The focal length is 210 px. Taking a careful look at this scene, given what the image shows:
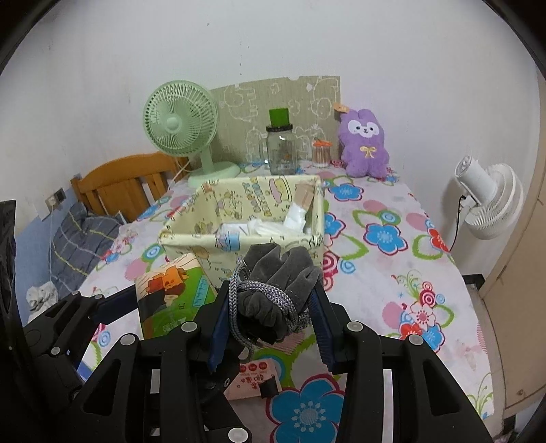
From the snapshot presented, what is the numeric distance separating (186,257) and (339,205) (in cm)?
34.6

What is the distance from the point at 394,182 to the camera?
18.96 inches

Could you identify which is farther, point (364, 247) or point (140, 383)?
point (364, 247)

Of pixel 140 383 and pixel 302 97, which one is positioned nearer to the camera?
pixel 140 383

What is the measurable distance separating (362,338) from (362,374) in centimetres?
1.9

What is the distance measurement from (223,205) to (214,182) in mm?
44

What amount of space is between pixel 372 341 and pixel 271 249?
0.081 meters

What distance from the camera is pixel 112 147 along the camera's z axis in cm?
72.0

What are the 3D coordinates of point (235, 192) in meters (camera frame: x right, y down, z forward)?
(-0.060, -0.069, 0.342)

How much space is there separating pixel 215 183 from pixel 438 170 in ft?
2.484

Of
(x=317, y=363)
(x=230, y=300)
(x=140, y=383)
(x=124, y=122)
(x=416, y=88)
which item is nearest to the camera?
(x=140, y=383)

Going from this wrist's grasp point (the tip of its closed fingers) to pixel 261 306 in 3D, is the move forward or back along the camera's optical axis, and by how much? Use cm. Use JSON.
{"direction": "back", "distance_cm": 3.3}

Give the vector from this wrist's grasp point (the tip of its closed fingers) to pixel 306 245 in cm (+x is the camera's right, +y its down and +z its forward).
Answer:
(3.3, -2.5, 6.9)

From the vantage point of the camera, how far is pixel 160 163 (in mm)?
714

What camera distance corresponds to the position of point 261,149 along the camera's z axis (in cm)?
67.1

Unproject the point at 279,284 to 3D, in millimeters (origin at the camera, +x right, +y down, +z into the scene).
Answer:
(4, 26, 107)

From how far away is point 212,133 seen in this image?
0.476m

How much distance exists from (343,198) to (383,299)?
0.261m

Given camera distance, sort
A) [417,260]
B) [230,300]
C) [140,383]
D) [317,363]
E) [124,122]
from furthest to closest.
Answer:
[124,122] > [417,260] > [317,363] > [230,300] > [140,383]

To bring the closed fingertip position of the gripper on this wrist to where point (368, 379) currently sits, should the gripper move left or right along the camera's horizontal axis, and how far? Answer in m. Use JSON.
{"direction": "right", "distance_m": 0.029}

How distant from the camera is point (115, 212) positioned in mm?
944

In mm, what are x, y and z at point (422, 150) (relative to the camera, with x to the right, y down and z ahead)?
(521, -285, 543)

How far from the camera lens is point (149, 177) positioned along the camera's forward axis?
775mm

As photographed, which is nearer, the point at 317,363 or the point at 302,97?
the point at 317,363

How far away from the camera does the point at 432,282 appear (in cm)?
23.1

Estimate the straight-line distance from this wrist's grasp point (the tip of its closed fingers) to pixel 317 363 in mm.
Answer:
123

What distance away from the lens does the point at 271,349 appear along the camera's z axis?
0.205m
